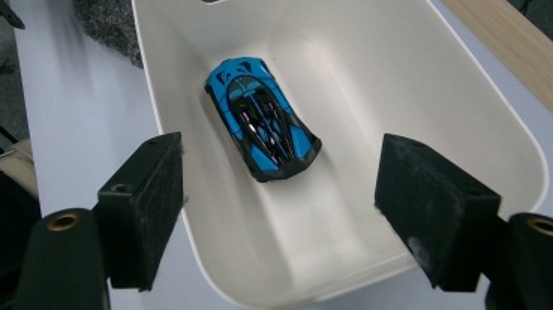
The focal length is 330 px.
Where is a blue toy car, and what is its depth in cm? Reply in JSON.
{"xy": [261, 116], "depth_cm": 30.3}
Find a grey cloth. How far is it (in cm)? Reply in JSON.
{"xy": [107, 14], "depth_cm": 35.1}
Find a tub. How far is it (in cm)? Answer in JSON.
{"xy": [456, 101], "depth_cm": 21.3}
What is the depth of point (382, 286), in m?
0.265
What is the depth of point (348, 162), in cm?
31.0
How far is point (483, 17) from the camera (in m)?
0.402
